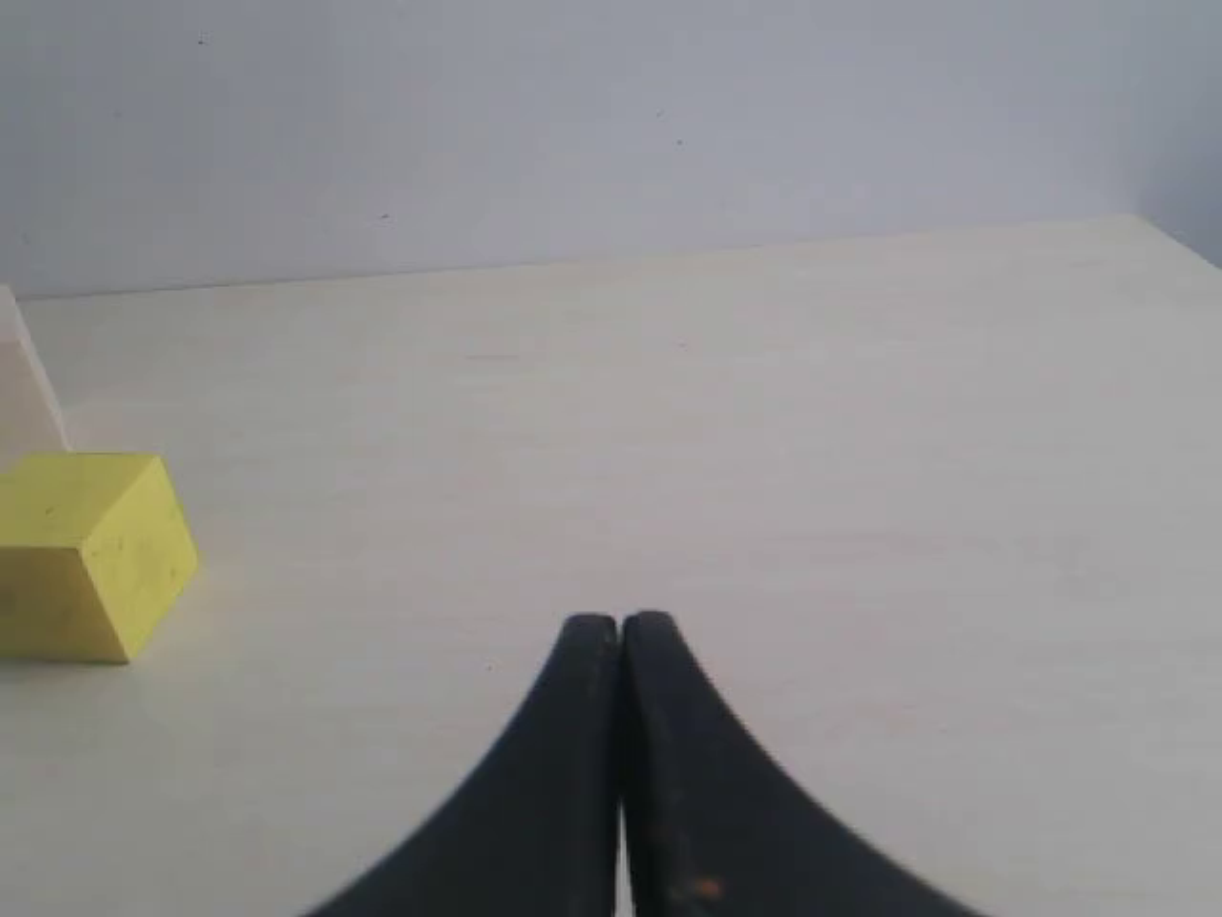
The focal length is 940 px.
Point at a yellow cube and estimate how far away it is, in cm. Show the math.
Pixel: (86, 553)
Opposite edges: (99, 453), (99, 661)
Size in pixels = 661 - 453 = 208 px
Real size ≈ 8.4 cm
Distance from the camera = focal length * real size / size in pixels = 940 * 8.4 / 208 = 38.0 cm
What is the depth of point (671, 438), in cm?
49.1
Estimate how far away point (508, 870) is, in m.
0.065
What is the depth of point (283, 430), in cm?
51.7
